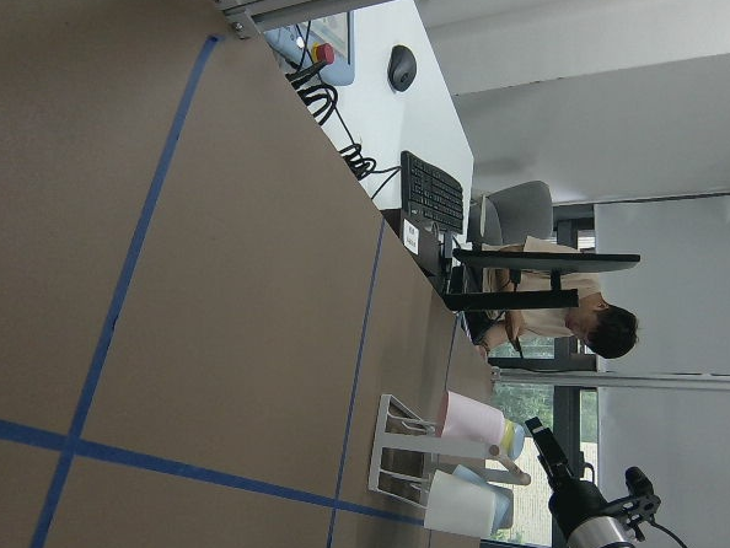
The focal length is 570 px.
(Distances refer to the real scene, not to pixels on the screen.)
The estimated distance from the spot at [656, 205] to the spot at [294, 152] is 267.8 centimeters.
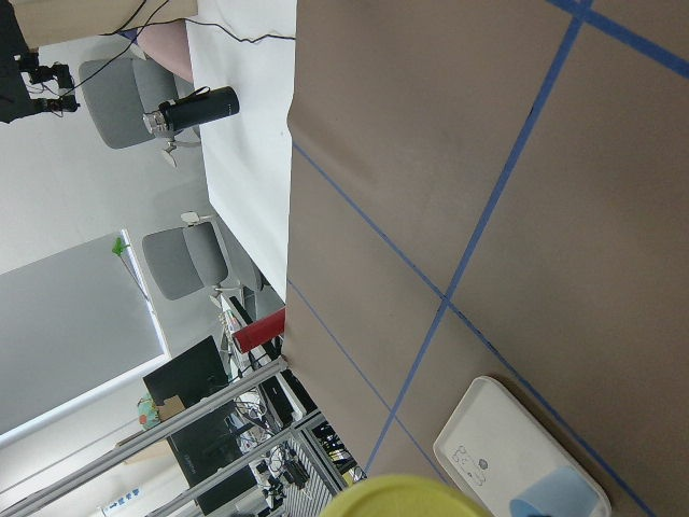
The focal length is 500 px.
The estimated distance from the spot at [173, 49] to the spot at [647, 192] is 139.2 centimeters.
